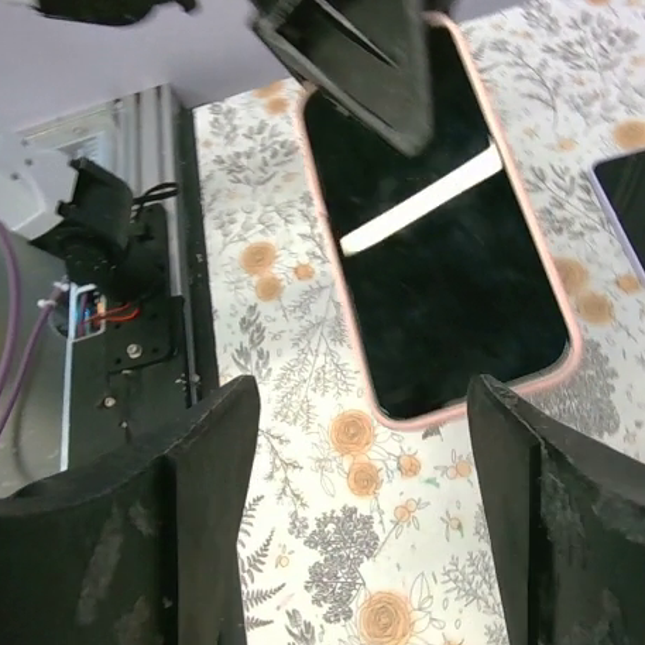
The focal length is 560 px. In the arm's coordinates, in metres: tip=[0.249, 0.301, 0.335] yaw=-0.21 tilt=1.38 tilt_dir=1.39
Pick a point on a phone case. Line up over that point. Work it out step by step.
Phone case: pixel (565, 366)
Where the gripper would land: (435, 543)
Offset right in the image: about 0.059 m
Offset up in the image: about 0.014 m
Image right, in the arm's axes = (cos(yaw), sin(yaw)) = (cos(-0.21), sin(-0.21)) = (0.978, -0.208)
Image up, in the arm's axes = (-sin(yaw), cos(yaw)) = (0.208, 0.978)
Move = offset right * image right + offset up * image up = 0.059 * (0.978, -0.208) + 0.014 * (0.208, 0.978) = (0.061, 0.001) m
New position = tip + move = (0.249, 0.301) + (0.061, 0.001) = (0.310, 0.302) m
Distance to move = sqrt(0.061^2 + 0.001^2) = 0.061 m
Lined up before moving (within 0.02 m)? 0.061 >= 0.02, so no
